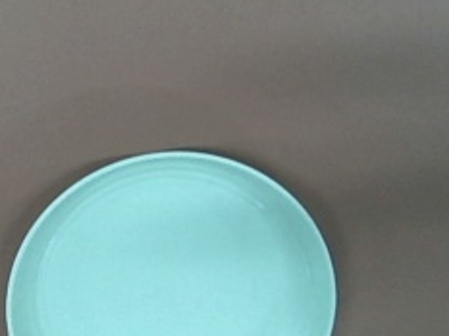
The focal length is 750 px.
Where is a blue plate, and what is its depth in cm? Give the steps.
Pixel: (170, 308)
Edges: (8, 302), (334, 302)
Span in pixels = 334 - 8 = 326 px
Actual span ≈ 19.5 cm
Distance = focal length * actual span / span in pixels = 750 * 19.5 / 326 = 44.9 cm
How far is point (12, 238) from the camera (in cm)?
45.8
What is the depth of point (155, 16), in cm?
42.2
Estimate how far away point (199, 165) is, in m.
0.434
